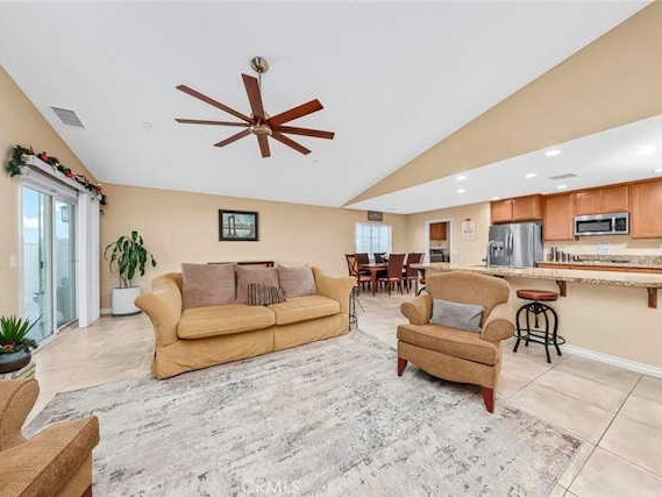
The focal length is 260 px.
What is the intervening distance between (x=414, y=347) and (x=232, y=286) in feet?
7.16

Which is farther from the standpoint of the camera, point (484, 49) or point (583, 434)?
point (484, 49)

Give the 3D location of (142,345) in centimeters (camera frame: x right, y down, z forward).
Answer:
(-222, 114, 319)

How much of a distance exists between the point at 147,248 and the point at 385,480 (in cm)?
530

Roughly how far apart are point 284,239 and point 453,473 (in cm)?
542

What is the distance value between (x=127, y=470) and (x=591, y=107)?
459 centimetres

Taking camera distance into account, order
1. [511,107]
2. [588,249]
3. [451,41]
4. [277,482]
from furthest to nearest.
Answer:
[588,249] > [511,107] > [451,41] > [277,482]

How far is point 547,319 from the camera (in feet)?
8.80

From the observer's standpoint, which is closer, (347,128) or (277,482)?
(277,482)

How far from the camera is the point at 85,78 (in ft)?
8.57

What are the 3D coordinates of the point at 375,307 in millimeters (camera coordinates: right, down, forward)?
(843, 1109, 4883)

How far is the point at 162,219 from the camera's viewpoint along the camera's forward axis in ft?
16.6

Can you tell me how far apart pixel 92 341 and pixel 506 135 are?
572cm

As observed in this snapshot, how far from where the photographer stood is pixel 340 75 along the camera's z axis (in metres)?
2.77

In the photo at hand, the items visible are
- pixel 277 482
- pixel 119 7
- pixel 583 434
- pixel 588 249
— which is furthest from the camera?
pixel 588 249

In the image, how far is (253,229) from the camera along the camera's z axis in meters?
5.95

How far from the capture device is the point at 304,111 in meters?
2.21

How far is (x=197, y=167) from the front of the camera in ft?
14.4

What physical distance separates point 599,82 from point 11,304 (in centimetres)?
592

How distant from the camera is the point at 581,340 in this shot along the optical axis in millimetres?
2686

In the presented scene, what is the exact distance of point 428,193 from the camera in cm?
518

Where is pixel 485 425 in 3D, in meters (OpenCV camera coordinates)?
(1.02, 1.16, 1.69)

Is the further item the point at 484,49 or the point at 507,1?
the point at 484,49
